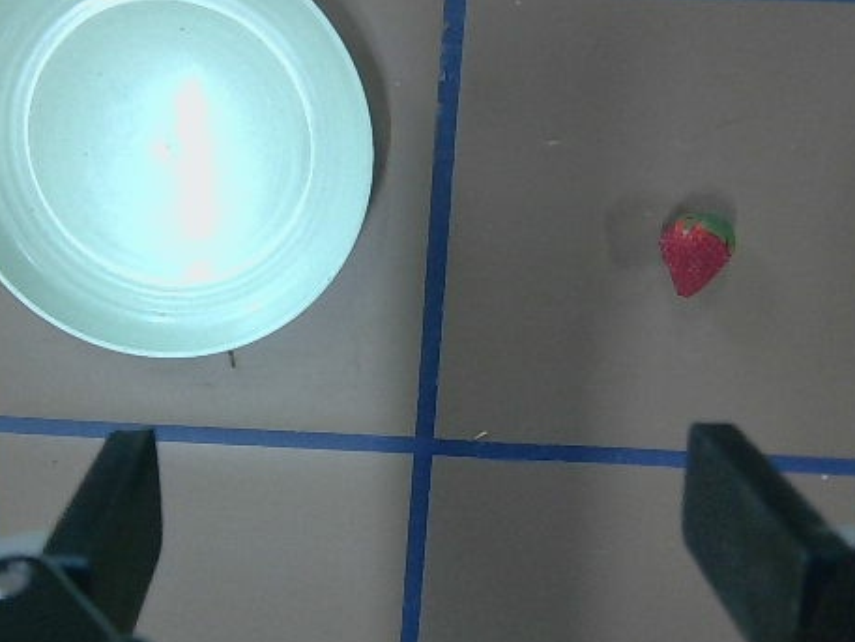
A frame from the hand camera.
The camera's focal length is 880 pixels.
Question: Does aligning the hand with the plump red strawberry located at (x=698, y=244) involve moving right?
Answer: yep

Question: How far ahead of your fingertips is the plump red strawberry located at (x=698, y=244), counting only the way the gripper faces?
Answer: 9.6 inches

